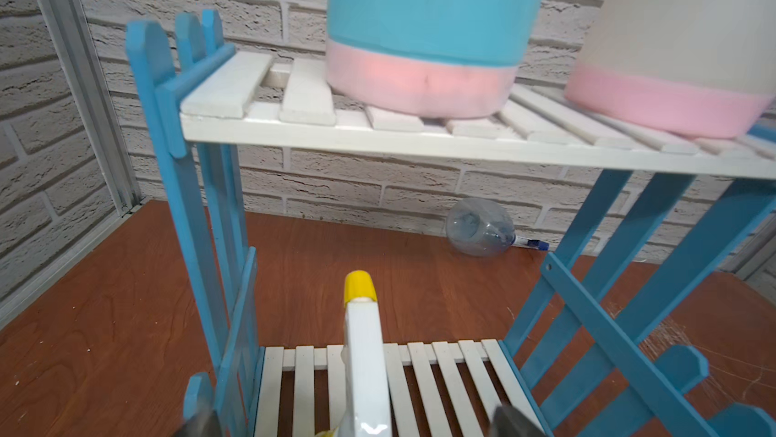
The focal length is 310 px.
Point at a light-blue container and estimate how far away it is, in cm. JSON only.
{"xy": [431, 24], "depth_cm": 9.8}
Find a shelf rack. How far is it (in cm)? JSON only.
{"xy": [202, 108], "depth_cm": 10.1}
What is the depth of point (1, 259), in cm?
39.3
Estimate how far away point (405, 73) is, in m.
0.106
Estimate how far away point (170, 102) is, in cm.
9.9
